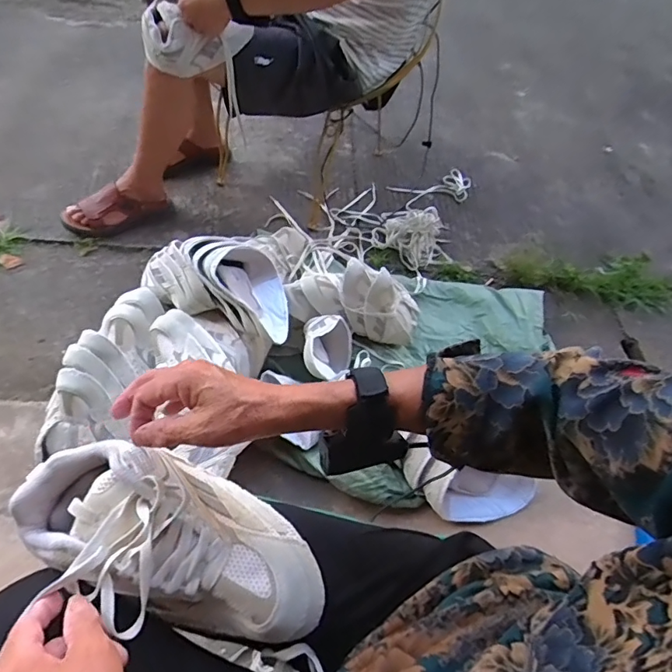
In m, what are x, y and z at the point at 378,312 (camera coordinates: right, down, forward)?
(0.078, -0.044, 0.903)

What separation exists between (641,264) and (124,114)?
1.25 metres

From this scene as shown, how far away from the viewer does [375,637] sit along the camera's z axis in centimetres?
38.1

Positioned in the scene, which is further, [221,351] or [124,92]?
[124,92]

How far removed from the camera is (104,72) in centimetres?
136.6

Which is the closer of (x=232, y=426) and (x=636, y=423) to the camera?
(x=636, y=423)

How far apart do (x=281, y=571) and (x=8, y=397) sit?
29.26 inches

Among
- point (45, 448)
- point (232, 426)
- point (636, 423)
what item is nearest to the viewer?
point (636, 423)

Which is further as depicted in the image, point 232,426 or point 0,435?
point 0,435

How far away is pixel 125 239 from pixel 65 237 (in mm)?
125

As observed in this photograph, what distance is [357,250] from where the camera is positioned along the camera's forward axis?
1.05 m

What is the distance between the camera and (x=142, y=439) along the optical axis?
34.9 centimetres

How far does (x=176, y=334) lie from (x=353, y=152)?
2.229 ft

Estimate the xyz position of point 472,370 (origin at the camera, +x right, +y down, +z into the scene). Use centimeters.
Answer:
(9.3, 2.4, 33.7)

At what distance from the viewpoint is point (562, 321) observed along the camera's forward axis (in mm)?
889

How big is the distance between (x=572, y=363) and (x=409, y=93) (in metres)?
0.94

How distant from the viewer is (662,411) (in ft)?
0.88

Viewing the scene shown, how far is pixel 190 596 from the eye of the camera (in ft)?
1.19

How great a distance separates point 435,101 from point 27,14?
129.1cm

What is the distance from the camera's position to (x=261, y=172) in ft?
4.04

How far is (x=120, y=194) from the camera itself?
107.3 cm

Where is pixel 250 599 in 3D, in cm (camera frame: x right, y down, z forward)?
(-6.2, 19.2, 35.8)

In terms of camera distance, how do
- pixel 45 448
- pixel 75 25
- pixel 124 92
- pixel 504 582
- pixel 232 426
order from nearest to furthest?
1. pixel 232 426
2. pixel 504 582
3. pixel 45 448
4. pixel 124 92
5. pixel 75 25
